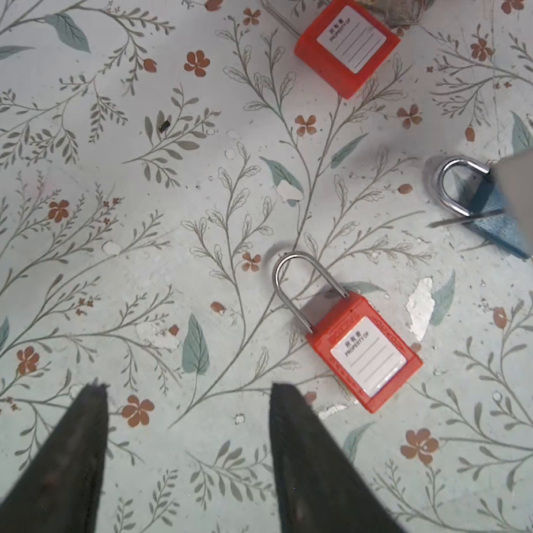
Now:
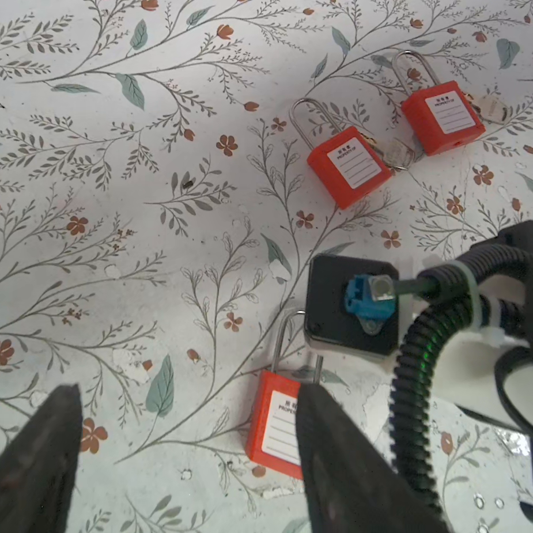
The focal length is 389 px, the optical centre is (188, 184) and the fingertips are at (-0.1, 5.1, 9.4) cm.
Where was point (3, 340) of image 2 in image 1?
[25, 348]
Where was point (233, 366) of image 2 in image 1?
[262, 306]
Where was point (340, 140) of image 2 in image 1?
[329, 16]
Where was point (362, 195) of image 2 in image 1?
[368, 74]
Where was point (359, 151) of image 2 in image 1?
[356, 22]
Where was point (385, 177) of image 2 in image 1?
[392, 44]
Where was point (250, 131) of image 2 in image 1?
[220, 36]
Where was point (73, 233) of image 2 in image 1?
[57, 220]
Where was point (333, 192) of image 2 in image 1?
[333, 82]
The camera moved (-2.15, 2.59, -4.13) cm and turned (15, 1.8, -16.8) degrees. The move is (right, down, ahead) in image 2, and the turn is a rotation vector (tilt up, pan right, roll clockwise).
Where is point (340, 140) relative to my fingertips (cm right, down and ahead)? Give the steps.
Match in image 1: (329, 16)
Lens distortion: small, but non-square pixels can throw off triangulation
Depth ≈ 28.5 cm
Right of the camera ≈ 11.2 cm
Down from the camera ≈ -3.0 cm
From the fingertips = (right, down, depth) - fingertips = (11.2, -3.0, 28.5) - (-0.1, 5.1, 9.4) = (11.3, -8.1, 19.1) cm
Between the fingers? no
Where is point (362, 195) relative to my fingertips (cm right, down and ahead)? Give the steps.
Match in image 1: (368, 74)
Lens distortion: small, but non-square pixels can throw off triangulation
Depth ≈ 27.1 cm
Right of the camera = (x - centre x) * depth / focal length = (362 - 188) * 27.1 / 389 = 12.1 cm
Down from the camera = (y - centre y) * depth / focal length = (195 - 184) * 27.1 / 389 = 0.8 cm
From the fingertips = (right, down, depth) - fingertips = (12.1, 0.8, 27.1) - (-0.1, 5.1, 9.4) = (12.2, -4.3, 17.7) cm
Between the fingers? no
